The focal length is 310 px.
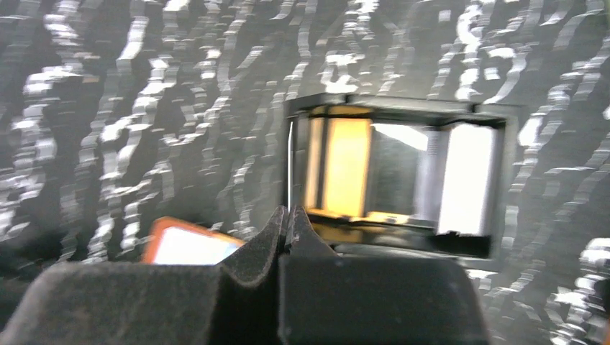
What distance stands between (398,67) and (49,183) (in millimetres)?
412

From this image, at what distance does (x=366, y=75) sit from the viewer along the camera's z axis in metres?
0.30

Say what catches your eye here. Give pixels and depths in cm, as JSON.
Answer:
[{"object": "black box", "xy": [403, 104], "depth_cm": 22.4}, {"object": "credit cards", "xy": [345, 165], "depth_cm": 28.6}]

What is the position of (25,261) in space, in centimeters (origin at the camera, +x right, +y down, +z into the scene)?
(-34.2, 10.4, 37.7)

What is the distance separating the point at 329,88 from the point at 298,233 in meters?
0.23

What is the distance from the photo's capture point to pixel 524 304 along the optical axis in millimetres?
298

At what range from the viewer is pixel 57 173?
0.36m

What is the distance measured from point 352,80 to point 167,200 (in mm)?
235

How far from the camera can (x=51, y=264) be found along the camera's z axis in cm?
37.2

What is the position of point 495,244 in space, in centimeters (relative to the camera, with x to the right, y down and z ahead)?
(14.0, 5.0, 22.8)

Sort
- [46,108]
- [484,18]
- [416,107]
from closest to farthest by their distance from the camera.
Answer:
1. [416,107]
2. [484,18]
3. [46,108]

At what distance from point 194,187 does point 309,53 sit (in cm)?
18.5

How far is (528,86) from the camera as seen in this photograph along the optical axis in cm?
28.3

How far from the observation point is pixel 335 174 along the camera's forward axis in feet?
0.95

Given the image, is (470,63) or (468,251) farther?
(470,63)

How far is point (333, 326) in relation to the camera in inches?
1.16

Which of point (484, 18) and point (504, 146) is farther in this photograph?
point (484, 18)

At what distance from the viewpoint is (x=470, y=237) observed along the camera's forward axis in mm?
245
